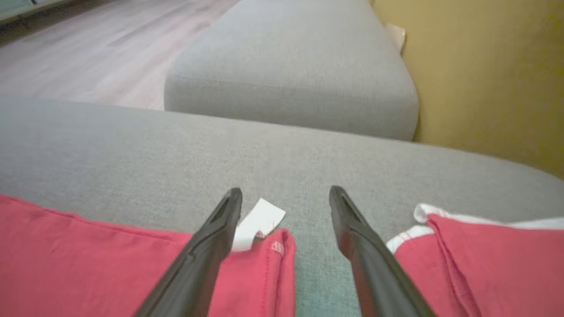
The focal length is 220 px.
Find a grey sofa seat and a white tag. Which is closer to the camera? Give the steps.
Grey sofa seat: pixel (294, 64), depth ≈ 43.9 cm
White tag: pixel (265, 216), depth ≈ 17.9 cm
Compare the depths: 17.9 < 43.9
Closer to the camera: white tag
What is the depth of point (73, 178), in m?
0.197
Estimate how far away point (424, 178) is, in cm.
23.2
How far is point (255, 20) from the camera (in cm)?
57.0
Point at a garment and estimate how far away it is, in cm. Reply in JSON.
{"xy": [83, 267], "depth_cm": 14.2}
